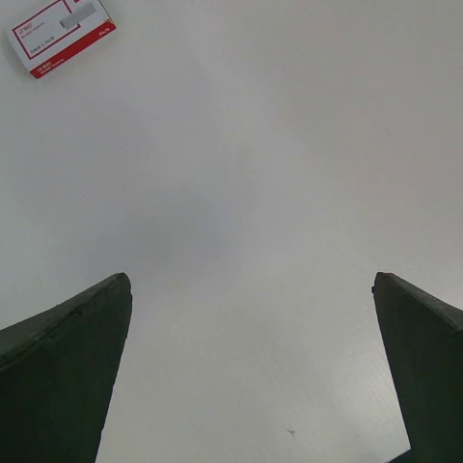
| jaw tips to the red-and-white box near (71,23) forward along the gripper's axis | 214mm. |
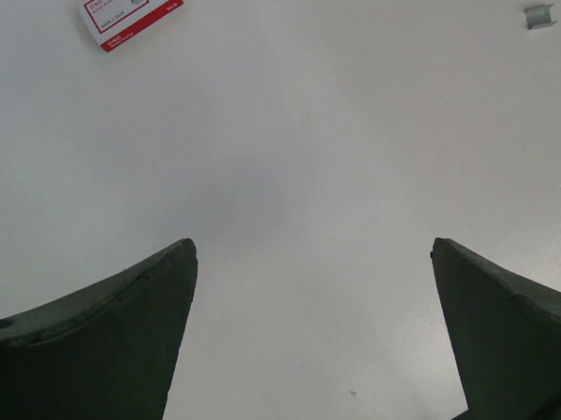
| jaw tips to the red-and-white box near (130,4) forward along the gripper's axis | 212mm. |
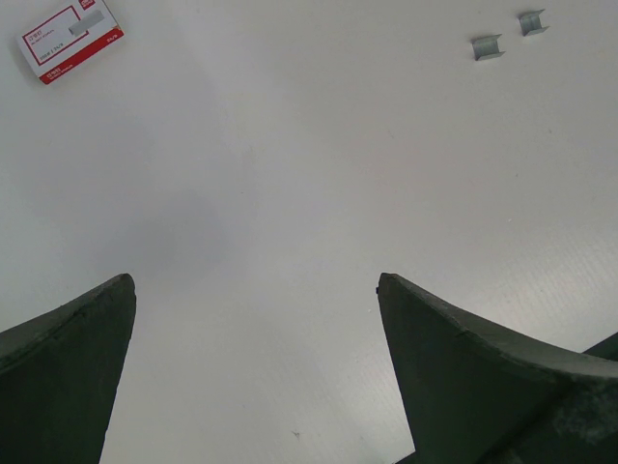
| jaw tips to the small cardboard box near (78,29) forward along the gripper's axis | 218mm. |
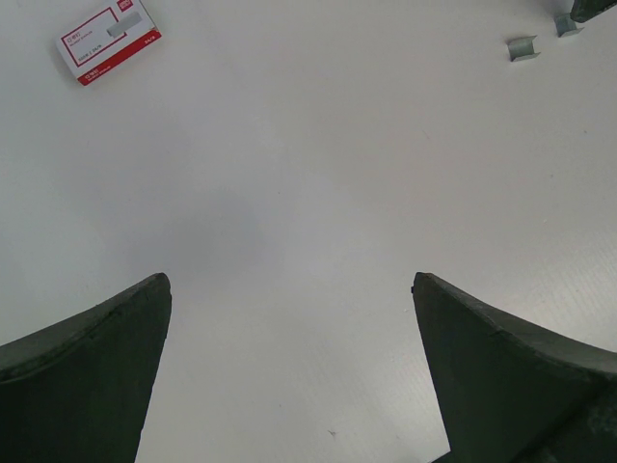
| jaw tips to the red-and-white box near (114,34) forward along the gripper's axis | 216mm. |
